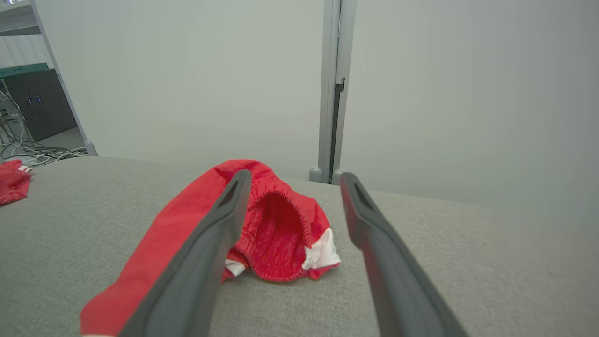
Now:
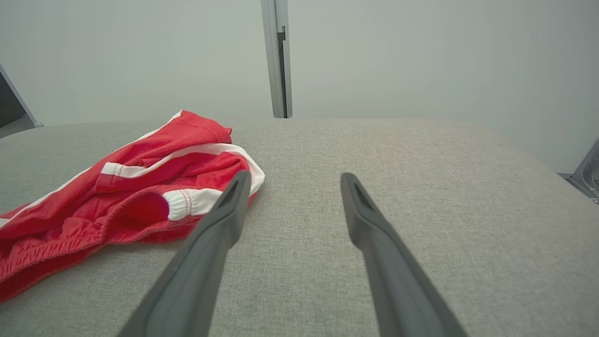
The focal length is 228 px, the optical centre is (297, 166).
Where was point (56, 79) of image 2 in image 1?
[111, 104]
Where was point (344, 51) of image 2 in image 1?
[408, 110]
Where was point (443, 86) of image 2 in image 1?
[524, 160]
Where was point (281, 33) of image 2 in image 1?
[340, 85]
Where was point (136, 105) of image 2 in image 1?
[181, 138]
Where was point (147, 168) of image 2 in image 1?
hidden
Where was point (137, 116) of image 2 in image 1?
[180, 148]
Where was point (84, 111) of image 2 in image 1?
[131, 137]
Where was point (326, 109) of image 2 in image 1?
[378, 167]
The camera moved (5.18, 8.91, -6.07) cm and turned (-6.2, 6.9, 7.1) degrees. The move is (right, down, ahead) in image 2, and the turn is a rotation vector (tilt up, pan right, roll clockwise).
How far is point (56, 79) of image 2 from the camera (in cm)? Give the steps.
Match in image 1: (111, 104)
Lens distortion: too large to triangulate
Depth by eye ≈ 74.0 cm
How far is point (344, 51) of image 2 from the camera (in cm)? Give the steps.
Match in image 1: (408, 110)
Lens distortion: small
Without the rotation = (408, 110) rotated by (6.2, -6.9, -7.1) degrees = (370, 75)
Disparity in x = 370 - 344 = 26 px
Pixels from centre = 370 - 297 = 73 px
Depth = (focal length · move right - pixels from centre · move ahead) / disparity = (228 · 5.18 - 73 · (-6.07)) / 26 = (1181.04 - (-443.11)) / 26 = 1624.15 / 26 = 62.5 cm
